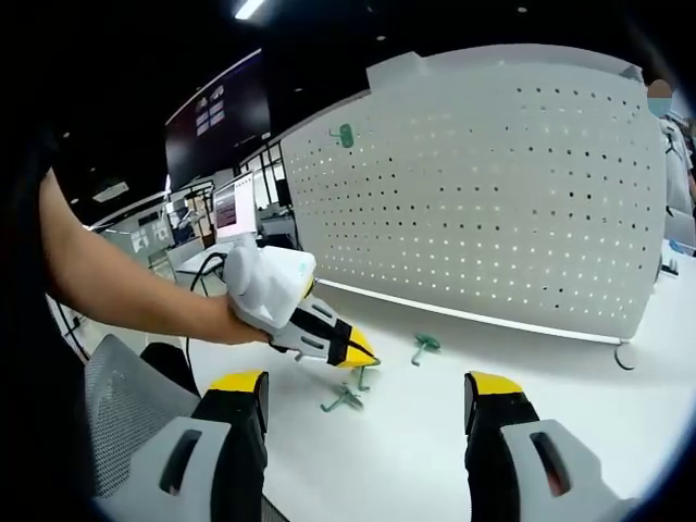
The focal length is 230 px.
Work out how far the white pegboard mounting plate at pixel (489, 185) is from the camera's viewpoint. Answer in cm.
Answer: 24.7
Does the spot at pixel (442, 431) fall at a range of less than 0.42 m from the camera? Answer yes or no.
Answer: Yes
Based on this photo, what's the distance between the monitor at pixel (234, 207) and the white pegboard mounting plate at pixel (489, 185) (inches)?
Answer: 33.2
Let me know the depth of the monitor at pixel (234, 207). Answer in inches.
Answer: 30.2
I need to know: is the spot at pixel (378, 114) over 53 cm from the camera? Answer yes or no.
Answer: No
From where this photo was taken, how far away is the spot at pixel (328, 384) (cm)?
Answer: 27.1
